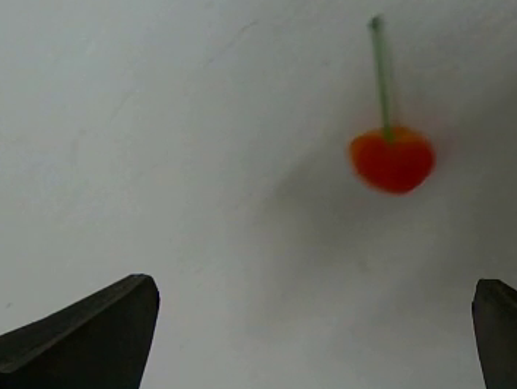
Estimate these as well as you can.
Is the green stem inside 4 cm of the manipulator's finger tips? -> No
